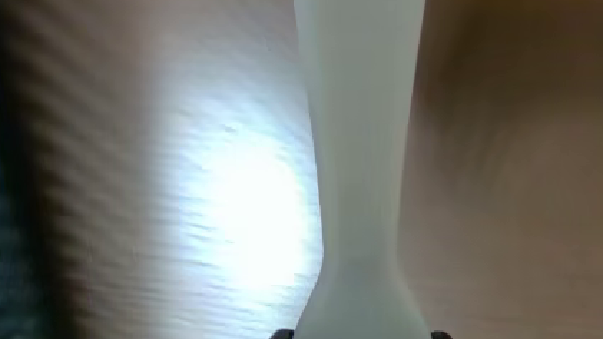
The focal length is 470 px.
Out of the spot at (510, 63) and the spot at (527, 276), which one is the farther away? The spot at (527, 276)
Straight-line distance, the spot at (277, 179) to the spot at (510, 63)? ~7.8 cm
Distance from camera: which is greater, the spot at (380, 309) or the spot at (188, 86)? The spot at (188, 86)
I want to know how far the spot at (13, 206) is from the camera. ~17.0 cm
